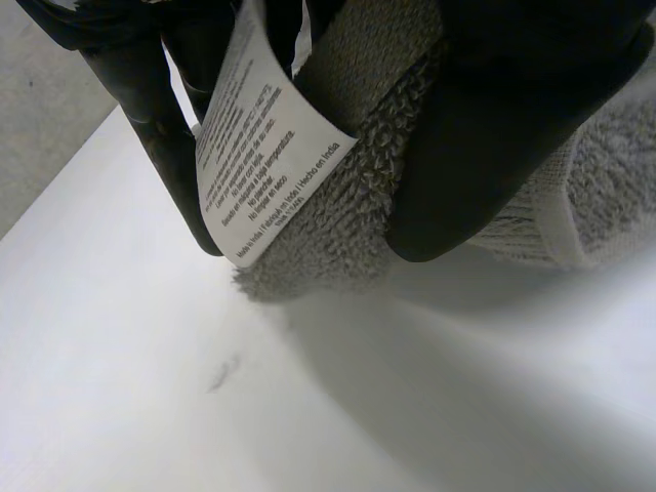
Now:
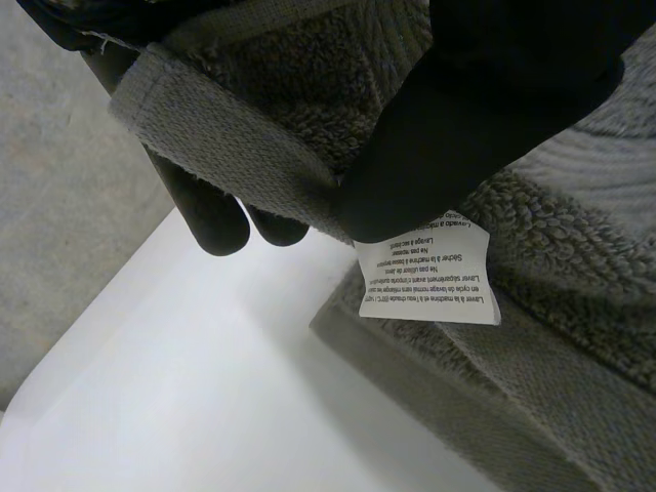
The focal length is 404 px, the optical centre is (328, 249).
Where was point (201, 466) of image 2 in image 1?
[97, 308]
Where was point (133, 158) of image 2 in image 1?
[35, 110]
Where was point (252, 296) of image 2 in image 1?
[128, 222]
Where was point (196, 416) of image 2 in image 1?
[94, 287]
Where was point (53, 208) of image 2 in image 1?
out of view
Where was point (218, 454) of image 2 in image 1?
[106, 301]
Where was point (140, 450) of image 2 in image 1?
[63, 310]
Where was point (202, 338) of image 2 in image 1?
[98, 248]
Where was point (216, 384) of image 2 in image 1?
[106, 271]
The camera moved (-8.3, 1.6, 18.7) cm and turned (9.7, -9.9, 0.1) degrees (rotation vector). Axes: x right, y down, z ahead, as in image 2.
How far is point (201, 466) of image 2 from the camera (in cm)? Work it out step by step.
Match in image 1: (97, 308)
Lens distortion: small
With the camera's turn undone = (97, 308) rotated by (-9.7, 9.9, -0.1) degrees = (176, 373)
Disparity in y = 373 - 466 = -93 px
Pixels from centre = 373 - 249 = 124 px
Depth = (focal length * move down - pixels from centre * move ahead) / disparity = (404 * 1.6 - 124 * 18.7) / (-93) = (646.4 - 2318.8) / (-93) = -1672.4 / (-93) = 18.0 cm
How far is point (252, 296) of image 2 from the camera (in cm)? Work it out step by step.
Match in image 1: (128, 222)
Lens distortion: small
With the camera's turn undone = (128, 222) rotated by (-9.7, 9.9, -0.1) degrees = (208, 291)
Disparity in x = 208 - 252 = -44 px
Pixels from centre = 208 - 328 = -120 px
Depth = (focal length * move right - pixels from centre * move ahead) / disparity = (404 * (-8.3) - (-120) * 18.7) / (-44) = (-3353.2 - (-2244)) / (-44) = -1109.2 / (-44) = 25.2 cm
